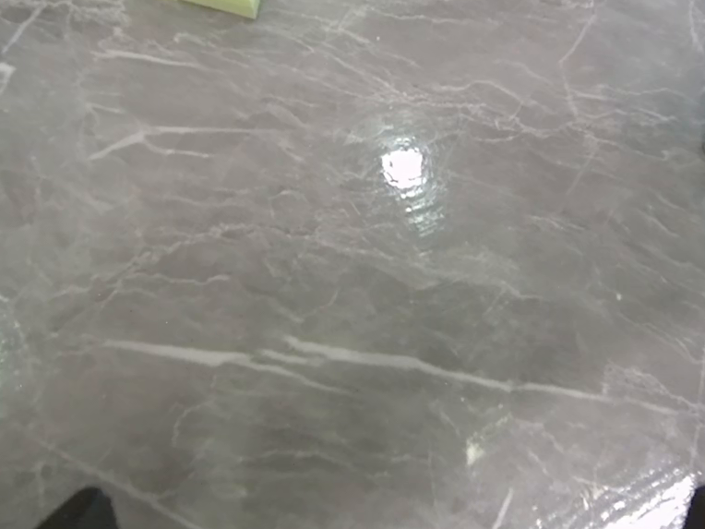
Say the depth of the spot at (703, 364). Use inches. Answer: 6.6 in
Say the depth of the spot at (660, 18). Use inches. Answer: 6.7 in
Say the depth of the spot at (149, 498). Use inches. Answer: 6.0 in
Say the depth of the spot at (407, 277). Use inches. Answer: 6.3 in
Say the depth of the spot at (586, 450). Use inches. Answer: 6.4 in
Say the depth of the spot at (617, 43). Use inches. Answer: 6.7 in
